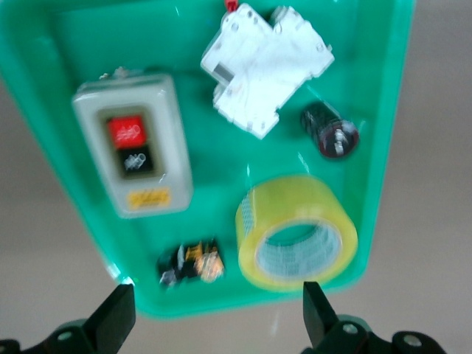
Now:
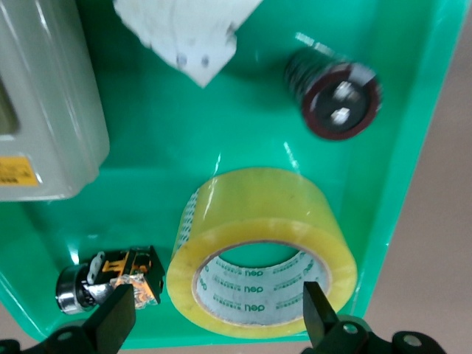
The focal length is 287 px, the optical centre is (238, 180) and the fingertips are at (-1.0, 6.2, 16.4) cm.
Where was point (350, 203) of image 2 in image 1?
[348, 193]
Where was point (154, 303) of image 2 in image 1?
[222, 277]
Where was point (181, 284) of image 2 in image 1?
[248, 258]
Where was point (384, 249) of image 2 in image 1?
[373, 220]
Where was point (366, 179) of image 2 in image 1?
[357, 177]
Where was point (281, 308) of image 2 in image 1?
[310, 265]
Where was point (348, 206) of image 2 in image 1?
[346, 195]
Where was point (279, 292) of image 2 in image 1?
[307, 254]
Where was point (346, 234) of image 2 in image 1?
[348, 212]
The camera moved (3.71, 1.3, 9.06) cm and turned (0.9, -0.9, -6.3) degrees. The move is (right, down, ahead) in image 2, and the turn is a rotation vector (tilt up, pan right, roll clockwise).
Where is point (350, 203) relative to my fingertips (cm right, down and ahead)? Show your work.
Same point in image 1: (348, 193)
Lens distortion: small
Corrected for the turn = (348, 193) rotated by (-0.9, 0.9, 6.3) degrees = (351, 210)
Parallax in y = 210 − 203 = 7 px, too small to triangulate
Depth by eye ≈ 18.2 cm
Right of the camera = (x − centre x) × depth ÷ focal length = (350 − 238) × 18.2 ÷ 287 = 7.1 cm
Down from the camera = (y − centre y) × depth ÷ focal length = (203 − 180) × 18.2 ÷ 287 = 1.5 cm
From the fingertips = (right, down, depth) − fingertips = (7.1, 1.5, 18.2) − (-1.0, 6.2, 16.4) = (8.1, -4.7, 1.8) cm
Is that point where the fingertips would close? no
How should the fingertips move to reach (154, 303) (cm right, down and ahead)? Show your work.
Same point in image 1: (222, 277)
Lens distortion: small
Corrected for the turn = (222, 277) rotated by (-0.9, 0.9, 6.3) degrees = (216, 280)
Parallax in x = 216 − 154 = 62 px
Pixels from centre = 216 − 238 = -22 px
Depth = (focal length × move right − pixels from centre × move ahead) ÷ parallax = (287 × 3.71 − (-22) × 9.06) ÷ 62 = (1064.77 − (-199.32)) ÷ 62 = 1264.09 ÷ 62 = 20.4 cm
Right of the camera = (x − centre x) × depth ÷ focal length = (154 − 238) × 20.4 ÷ 287 = -6.0 cm
Down from the camera = (y − centre y) × depth ÷ focal length = (303 − 180) × 20.4 ÷ 287 = 8.7 cm
From the fingertips = (right, down, depth) − fingertips = (-6.0, 8.7, 20.4) − (-1.0, 6.2, 16.4) = (-5.0, 2.5, 4.0) cm
Is that point where the fingertips would close? no
